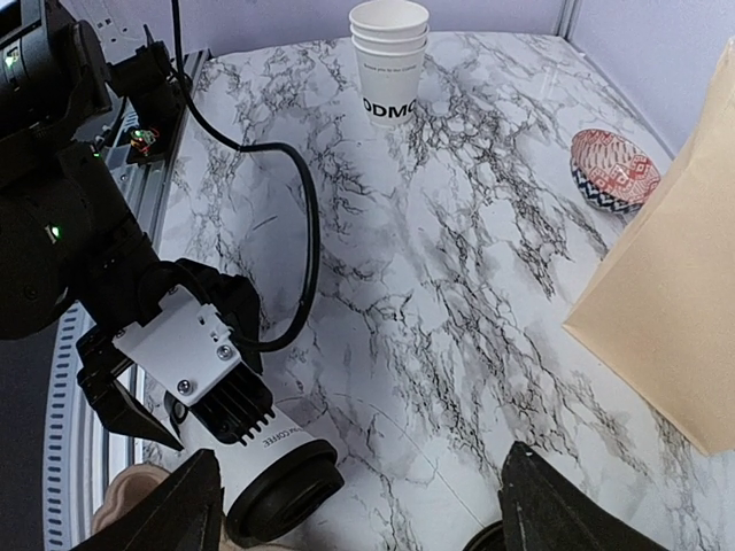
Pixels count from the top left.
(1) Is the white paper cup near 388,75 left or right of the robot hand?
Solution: Right
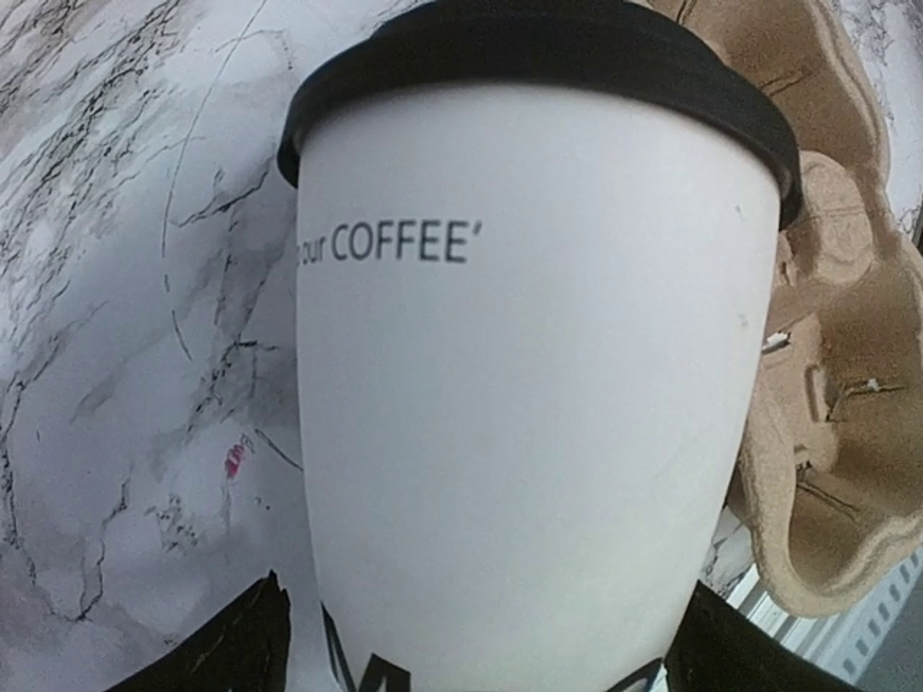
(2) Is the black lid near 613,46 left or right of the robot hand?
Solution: Right
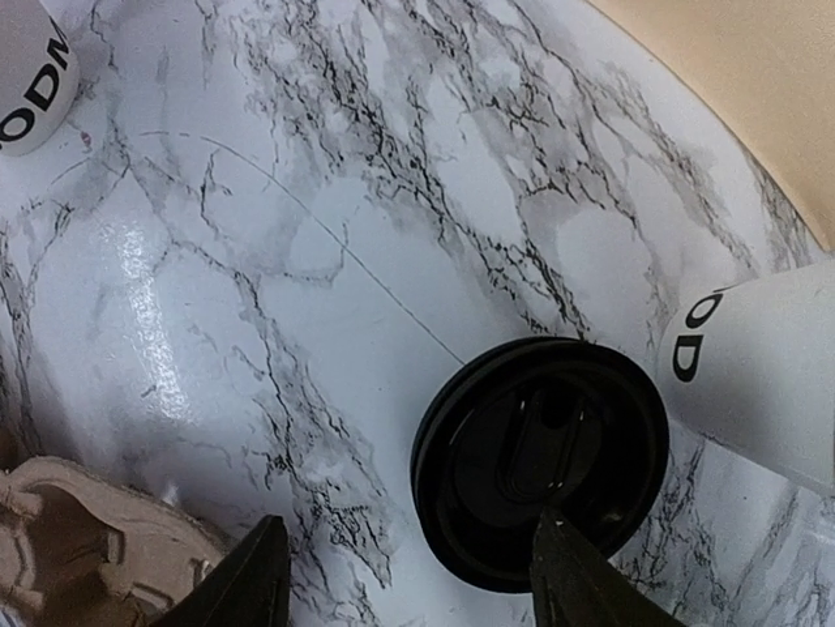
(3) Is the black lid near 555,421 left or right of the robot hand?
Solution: Right
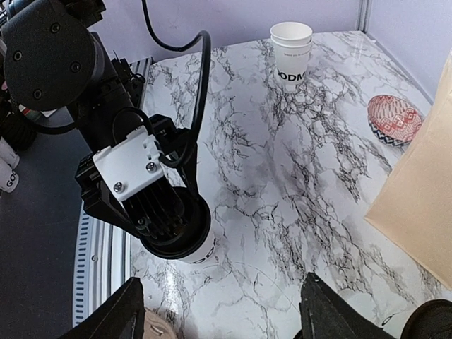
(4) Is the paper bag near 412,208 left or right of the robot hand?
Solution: Right
